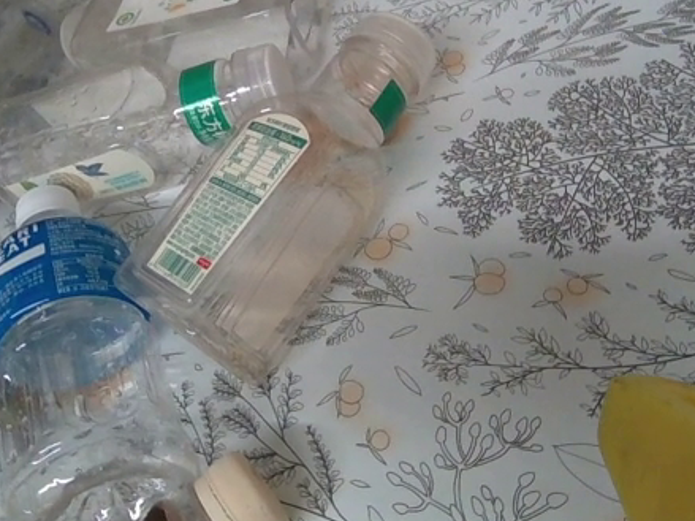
Should the gripper be moved down or up in the picture so that it moves toward the cream cap at (238, 499)?

down

Is it true that advancing the gripper 20 cm would make its fingertips overshoot the squarish bottle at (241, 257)?

Yes

To be placed on the squarish bottle, does the cream cap at (238, 499) have to go down or up in the frame?

up

Should the cream cap at (238, 499) be moved right or left so that it lands in the horizontal middle of the photo?

right

Which direction should the gripper move sideways to line up with the squarish bottle?

left

